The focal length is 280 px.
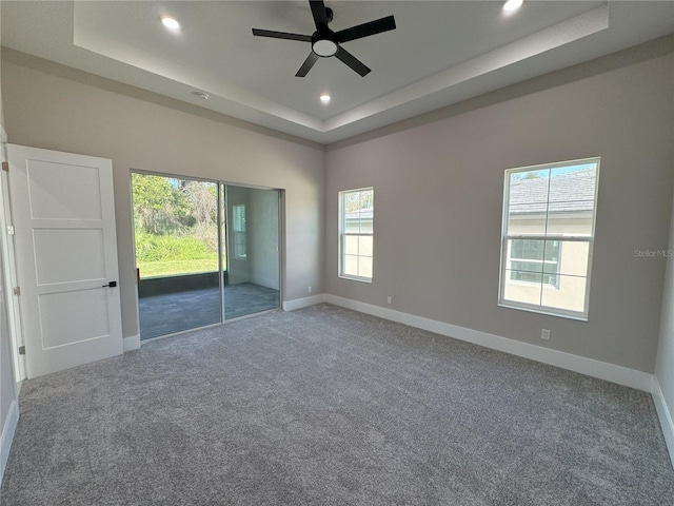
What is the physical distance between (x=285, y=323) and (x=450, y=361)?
248cm

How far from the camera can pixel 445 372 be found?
9.66ft

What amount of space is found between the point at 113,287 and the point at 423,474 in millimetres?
3611

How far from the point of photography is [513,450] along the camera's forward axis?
1.92 metres

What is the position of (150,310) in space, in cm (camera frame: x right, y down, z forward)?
(-298, 91, 443)

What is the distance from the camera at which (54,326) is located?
290cm

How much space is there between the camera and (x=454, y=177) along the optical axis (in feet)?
12.4

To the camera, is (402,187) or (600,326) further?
(402,187)

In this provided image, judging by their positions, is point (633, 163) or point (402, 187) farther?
point (402, 187)

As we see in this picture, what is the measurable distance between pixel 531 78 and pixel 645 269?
7.46 feet

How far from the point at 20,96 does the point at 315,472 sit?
13.9 feet

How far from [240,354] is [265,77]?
11.3 feet

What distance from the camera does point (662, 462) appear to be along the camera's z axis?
1.82m

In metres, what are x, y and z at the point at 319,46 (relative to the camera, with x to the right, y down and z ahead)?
(-0.15, -1.79, 2.42)

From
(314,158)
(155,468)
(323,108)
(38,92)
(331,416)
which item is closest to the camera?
(155,468)

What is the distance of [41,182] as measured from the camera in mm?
2770

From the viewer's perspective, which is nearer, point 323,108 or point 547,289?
point 547,289

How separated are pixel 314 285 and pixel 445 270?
2.64 metres

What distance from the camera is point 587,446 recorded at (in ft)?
6.42

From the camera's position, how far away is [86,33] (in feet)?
8.59

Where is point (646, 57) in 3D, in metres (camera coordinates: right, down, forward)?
(2.79, -1.76, 2.51)

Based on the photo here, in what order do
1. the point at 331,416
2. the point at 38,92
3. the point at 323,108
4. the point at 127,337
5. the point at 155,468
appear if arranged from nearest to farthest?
the point at 155,468
the point at 331,416
the point at 38,92
the point at 127,337
the point at 323,108

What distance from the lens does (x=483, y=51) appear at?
295 centimetres
